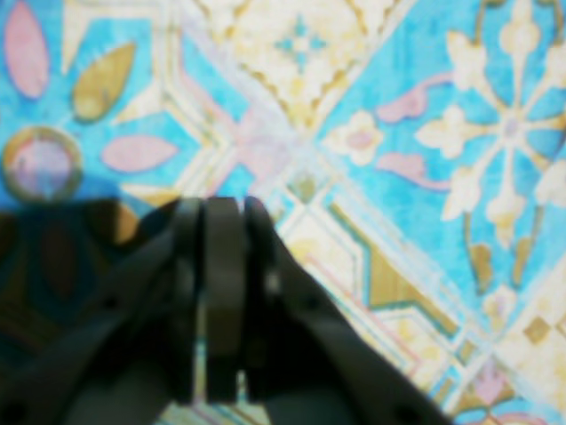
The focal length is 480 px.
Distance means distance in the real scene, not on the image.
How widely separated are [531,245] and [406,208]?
46 millimetres

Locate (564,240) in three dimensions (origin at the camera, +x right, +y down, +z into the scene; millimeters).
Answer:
(84, 9, 158)

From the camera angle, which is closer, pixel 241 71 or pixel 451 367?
pixel 241 71

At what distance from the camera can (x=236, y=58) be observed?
114mm

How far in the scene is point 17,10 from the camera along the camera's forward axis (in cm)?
9.6

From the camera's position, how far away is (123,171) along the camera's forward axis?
10.8 centimetres

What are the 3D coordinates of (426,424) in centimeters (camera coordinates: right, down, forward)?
(1.8, 2.8, 6.3)

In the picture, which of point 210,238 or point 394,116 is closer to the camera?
point 210,238

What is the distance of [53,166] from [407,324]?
4.08 inches

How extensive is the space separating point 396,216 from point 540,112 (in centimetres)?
5.1

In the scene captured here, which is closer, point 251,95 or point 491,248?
point 251,95

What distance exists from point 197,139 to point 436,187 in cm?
6.7

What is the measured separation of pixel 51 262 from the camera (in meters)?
0.105

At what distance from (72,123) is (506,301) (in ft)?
0.435

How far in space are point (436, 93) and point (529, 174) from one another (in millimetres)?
39

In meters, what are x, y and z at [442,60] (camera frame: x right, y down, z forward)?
(0.040, -0.038, 0.133)

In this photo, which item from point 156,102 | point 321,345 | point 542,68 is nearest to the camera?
point 321,345

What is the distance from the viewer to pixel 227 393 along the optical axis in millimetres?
93

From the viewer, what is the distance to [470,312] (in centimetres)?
15.0

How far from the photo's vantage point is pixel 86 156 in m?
0.105

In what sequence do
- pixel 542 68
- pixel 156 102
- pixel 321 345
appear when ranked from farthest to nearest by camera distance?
pixel 542 68 > pixel 156 102 > pixel 321 345

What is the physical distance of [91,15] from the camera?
10.1 cm

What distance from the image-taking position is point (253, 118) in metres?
0.118
